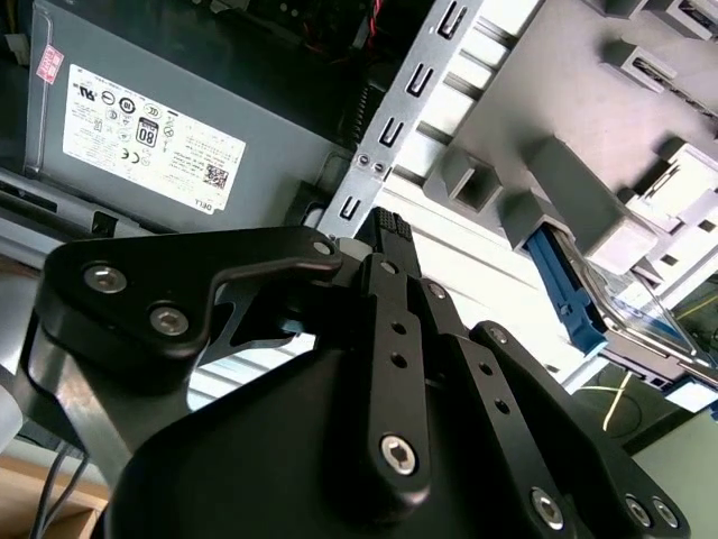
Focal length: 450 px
Measured in 3D, the distance from the disk at pixel column 645, row 326 to the point at column 221, row 112 is twenty-seven centimetres.
distance from the point at column 429, row 245 to the point at column 201, row 44 is roughly twenty-five centimetres
Of the disk at pixel column 645, row 326 and the point at column 221, row 112, the camera is farther from the disk at pixel column 645, row 326.
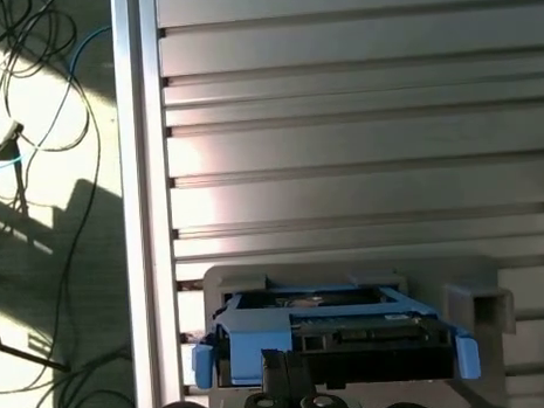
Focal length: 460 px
Measured in 3D, the distance from the point at column 260, row 277 to the grey holder at pixel column 477, row 302 is sixteen centimetres.
distance from the point at column 205, row 95 to the disk at pixel column 366, row 336 is roughly twenty-three centimetres
Of the disk at pixel column 366, row 336 and the grey holder at pixel column 477, row 302, the camera is farther from the grey holder.
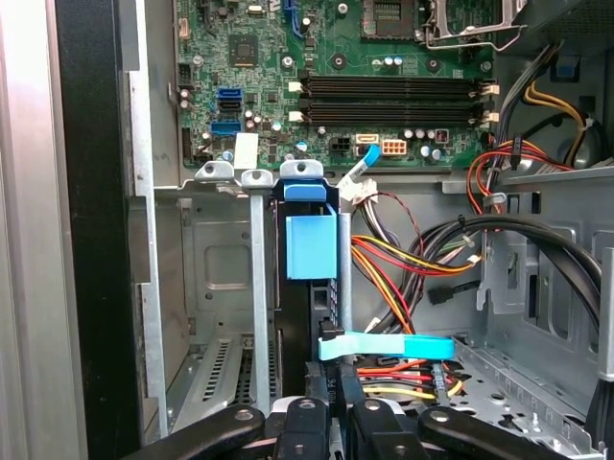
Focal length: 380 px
Measured in 3D, the distance from the point at column 284, row 210 to the point at column 247, row 18 is twenty centimetres.
distance from the disk at pixel column 312, row 247 to the point at column 168, row 299 is roughly thirteen centimetres
Of the disk at pixel column 312, row 247 and the point at column 117, row 83, the camera is farther from the disk at pixel column 312, row 247.
